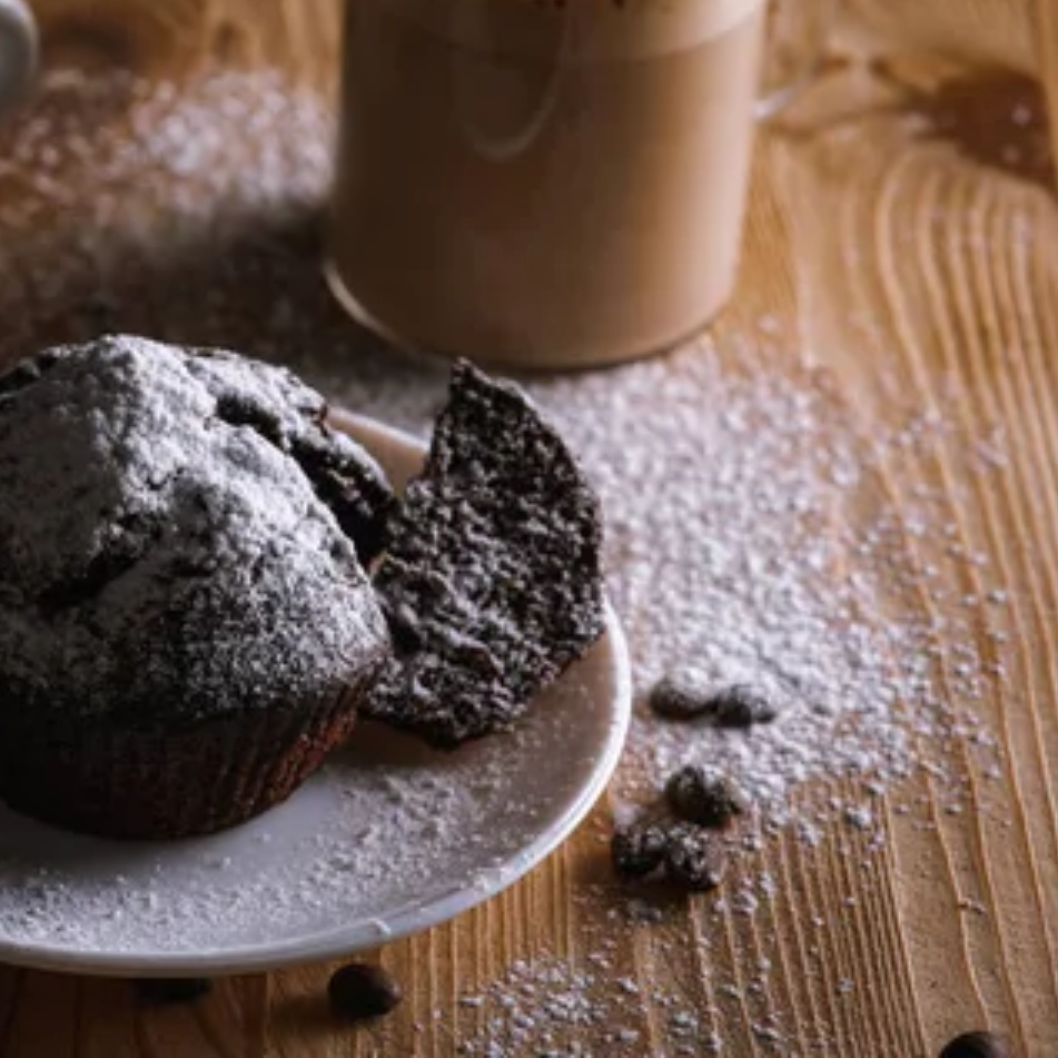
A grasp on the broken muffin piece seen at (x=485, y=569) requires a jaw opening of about 32 mm.
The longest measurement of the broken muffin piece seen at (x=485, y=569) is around 53 mm.
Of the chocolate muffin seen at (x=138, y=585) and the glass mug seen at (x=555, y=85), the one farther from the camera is the glass mug.
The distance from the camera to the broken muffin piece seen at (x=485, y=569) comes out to 597 mm.
